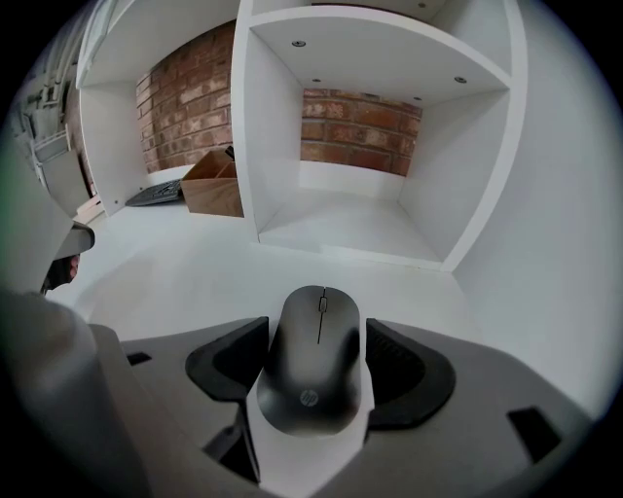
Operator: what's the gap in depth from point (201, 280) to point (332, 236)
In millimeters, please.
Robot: about 55mm
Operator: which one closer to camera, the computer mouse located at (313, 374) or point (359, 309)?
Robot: the computer mouse located at (313, 374)
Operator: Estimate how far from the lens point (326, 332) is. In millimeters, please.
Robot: about 86mm
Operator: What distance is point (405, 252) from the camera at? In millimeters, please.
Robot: about 180mm
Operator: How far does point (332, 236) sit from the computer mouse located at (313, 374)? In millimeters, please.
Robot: about 156mm
